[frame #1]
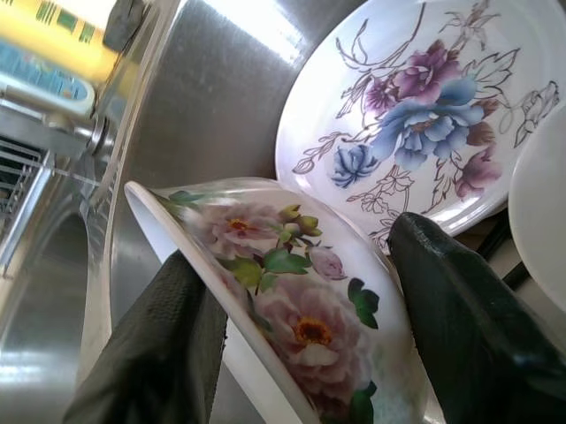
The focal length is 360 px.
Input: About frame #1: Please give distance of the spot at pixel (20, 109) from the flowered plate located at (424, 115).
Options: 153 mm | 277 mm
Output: 277 mm
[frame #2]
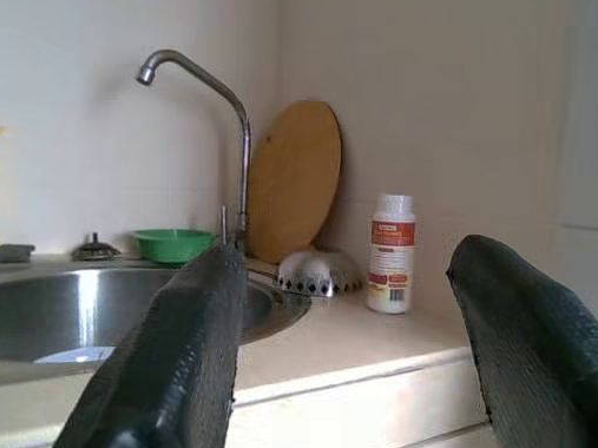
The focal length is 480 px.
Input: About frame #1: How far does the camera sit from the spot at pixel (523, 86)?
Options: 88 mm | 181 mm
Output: 181 mm
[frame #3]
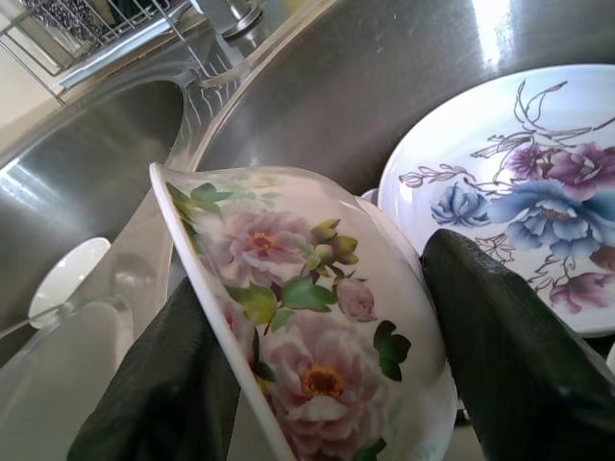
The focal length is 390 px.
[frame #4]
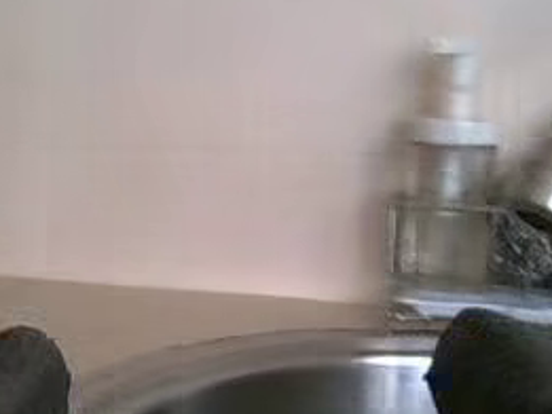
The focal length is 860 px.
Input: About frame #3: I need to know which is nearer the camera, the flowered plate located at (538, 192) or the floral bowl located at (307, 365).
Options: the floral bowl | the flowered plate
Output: the floral bowl
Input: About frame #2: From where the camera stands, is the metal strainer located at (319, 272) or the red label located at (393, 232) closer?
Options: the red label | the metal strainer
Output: the red label
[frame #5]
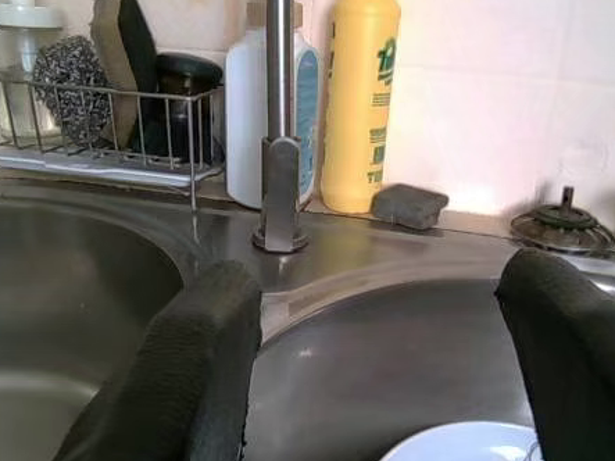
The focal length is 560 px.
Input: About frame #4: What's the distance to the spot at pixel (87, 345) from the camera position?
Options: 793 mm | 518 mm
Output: 518 mm
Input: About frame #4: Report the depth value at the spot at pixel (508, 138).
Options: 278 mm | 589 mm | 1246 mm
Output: 589 mm
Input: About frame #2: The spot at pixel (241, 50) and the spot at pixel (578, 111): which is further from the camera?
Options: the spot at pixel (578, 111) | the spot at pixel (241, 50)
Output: the spot at pixel (241, 50)
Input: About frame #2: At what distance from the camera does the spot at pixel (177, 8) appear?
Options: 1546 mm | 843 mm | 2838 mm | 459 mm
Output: 843 mm
